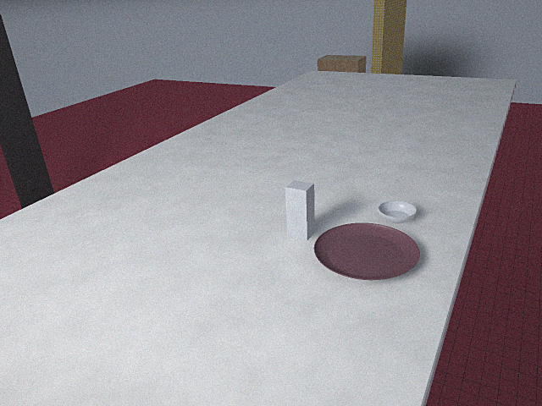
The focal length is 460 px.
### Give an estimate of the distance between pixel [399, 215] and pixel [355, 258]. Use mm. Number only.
169

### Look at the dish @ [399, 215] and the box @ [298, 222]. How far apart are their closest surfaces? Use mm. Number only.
123

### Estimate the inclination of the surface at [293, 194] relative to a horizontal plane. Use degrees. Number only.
89

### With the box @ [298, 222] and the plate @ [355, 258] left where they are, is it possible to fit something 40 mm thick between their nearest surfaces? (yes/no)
No.

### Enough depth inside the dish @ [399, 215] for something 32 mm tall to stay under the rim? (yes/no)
No.

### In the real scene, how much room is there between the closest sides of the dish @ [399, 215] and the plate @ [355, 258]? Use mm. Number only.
27

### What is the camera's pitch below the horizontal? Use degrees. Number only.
27

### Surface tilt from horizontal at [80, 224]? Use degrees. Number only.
0

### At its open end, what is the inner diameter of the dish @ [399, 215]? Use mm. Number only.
65

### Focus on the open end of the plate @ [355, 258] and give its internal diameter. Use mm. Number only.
162

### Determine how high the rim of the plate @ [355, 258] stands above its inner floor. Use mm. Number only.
11

